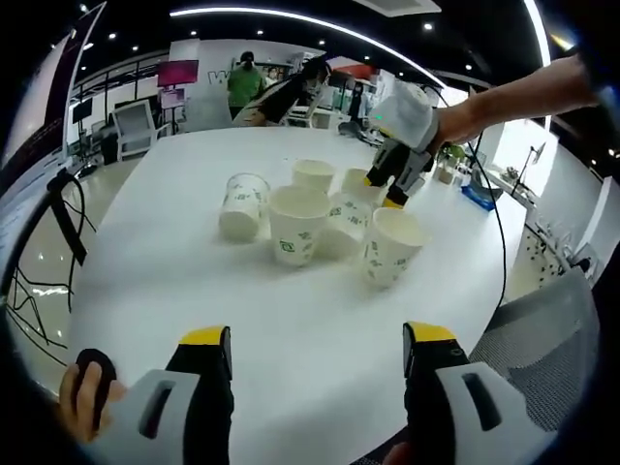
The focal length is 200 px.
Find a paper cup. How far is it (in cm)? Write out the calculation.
Pixel: (297, 208)
Opposite edges: (299, 186), (299, 265)
Apparent span = 265 - 186 = 79 px
True span ~ 9.8 cm
Depth = focal length * true span / apparent span = 200 * 9.8 / 79 = 24.8 cm
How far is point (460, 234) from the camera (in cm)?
39.7
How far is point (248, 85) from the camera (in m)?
1.691
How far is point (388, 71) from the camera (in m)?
4.133
